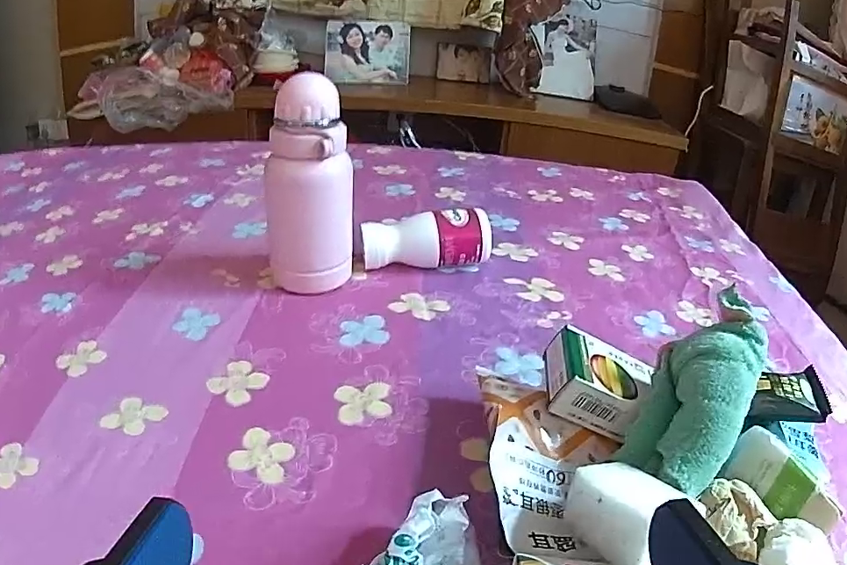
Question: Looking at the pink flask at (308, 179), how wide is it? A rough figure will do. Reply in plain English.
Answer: About 3 inches, judging by the image.

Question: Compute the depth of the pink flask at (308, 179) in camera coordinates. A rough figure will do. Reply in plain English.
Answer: Its depth is about 15 inches.

